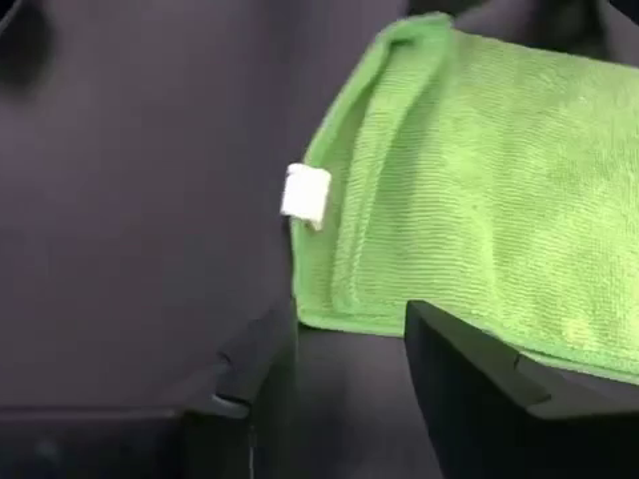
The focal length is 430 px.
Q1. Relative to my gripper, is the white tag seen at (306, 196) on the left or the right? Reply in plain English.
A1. The lateral correction needed for the white tag seen at (306, 196) is to the left.

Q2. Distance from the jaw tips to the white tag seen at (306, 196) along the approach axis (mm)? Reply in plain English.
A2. To be level with the white tag seen at (306, 196), the gripper must still advance 81 mm.

